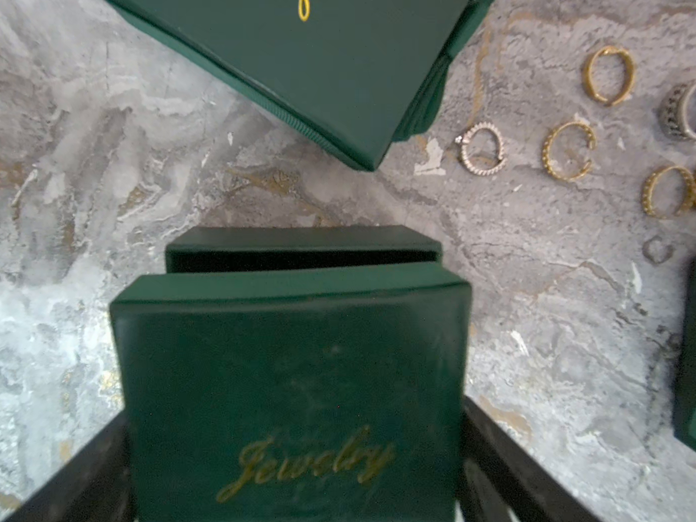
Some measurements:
Would swinging the camera left bring the marble at (40,143) closer to the middle of the image? Yes.
Annotating this image, I draw a line starting at the gripper and ending at the marble at (40,143). Does it head right or left? Left.
